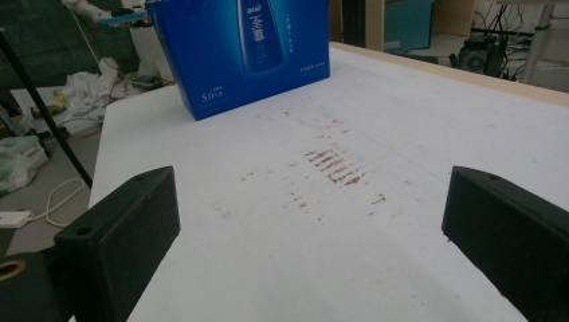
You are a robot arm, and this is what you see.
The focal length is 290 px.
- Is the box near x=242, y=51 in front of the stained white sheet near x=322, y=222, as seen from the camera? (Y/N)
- N
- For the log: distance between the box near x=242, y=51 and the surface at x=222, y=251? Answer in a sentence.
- In the real scene, the box near x=242, y=51 and the surface at x=222, y=251 are separated by 30.3 centimeters, point to point.
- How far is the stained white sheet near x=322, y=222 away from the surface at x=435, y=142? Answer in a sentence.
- Measured point to point, the stained white sheet near x=322, y=222 and the surface at x=435, y=142 are 16.0 centimeters apart.
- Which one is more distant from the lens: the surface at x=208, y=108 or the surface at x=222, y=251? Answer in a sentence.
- Measured from the camera, the farther of the surface at x=208, y=108 and the surface at x=222, y=251 is the surface at x=208, y=108.
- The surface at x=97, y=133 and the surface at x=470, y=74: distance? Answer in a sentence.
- The distance from the surface at x=97, y=133 to the surface at x=470, y=74 is 253.4 centimeters.
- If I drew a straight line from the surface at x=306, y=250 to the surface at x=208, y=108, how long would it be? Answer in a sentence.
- Between the surface at x=306, y=250 and the surface at x=208, y=108, the distance is 29.7 centimeters.
